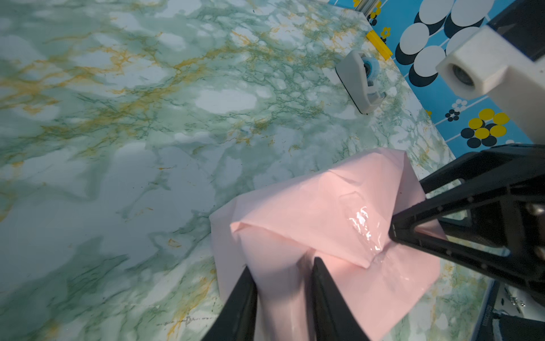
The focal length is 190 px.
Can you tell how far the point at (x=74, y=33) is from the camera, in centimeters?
The z-distance from the camera to the point at (x=74, y=33) is 21.6 cm.
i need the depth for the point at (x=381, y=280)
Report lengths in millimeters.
The point at (x=381, y=280) sits 115 mm from the camera.
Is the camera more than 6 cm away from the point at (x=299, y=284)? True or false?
true
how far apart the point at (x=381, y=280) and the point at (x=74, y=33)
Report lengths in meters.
As the crow flies, the point at (x=381, y=280) to the point at (x=74, y=33) is 0.372 m.
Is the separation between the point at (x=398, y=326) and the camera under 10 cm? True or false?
false
